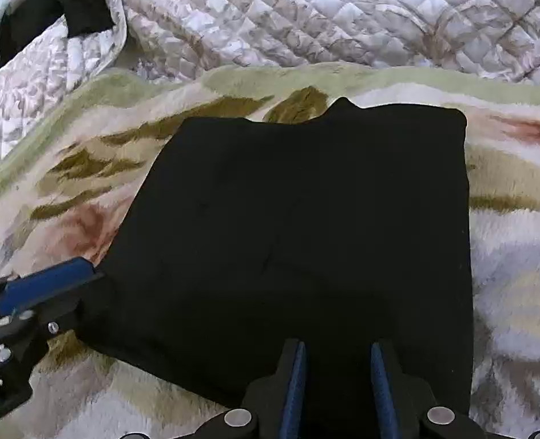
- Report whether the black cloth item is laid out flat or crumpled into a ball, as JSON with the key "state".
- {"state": "laid out flat"}
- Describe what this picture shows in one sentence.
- A piece of black fabric lies on a multicoloured patterned cloth, with quilted pale fabric behind it and dark gripper parts at the left and bottom edges.
- I want to know how far point (169, 206) is from the camera. (in m)
- Depth: 0.206 metres.
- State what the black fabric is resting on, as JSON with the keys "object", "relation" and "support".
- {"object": "black fabric", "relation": "on", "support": "patterned cloth"}
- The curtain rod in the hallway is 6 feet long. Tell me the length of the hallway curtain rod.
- The hallway curtain rod is 6 feet long.
